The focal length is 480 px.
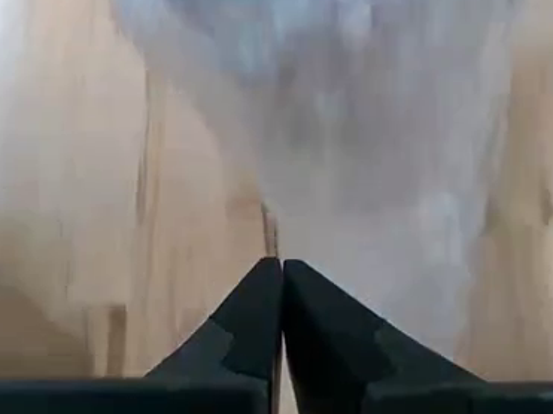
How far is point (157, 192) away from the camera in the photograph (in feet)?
0.769

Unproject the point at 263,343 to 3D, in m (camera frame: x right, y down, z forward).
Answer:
(-0.002, 0.019, 0.067)

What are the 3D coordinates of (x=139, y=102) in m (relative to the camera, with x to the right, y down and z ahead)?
(-0.072, -0.055, 0.247)

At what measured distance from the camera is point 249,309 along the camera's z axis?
7.8 cm

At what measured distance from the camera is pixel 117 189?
0.785ft

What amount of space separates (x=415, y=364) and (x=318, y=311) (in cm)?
2.0

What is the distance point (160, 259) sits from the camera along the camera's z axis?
0.224m

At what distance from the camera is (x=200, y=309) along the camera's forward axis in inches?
8.40

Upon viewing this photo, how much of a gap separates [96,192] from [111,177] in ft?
0.036

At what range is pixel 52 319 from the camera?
0.227 metres

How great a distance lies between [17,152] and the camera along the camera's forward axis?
0.255m

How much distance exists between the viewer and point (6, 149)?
25.7cm

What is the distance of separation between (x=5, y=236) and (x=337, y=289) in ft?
0.729

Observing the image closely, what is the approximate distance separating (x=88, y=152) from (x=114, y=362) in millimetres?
107

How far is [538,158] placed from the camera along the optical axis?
8.15 inches

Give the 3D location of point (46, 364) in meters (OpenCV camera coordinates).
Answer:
(-0.108, 0.074, 0.220)

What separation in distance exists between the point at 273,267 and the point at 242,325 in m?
0.030
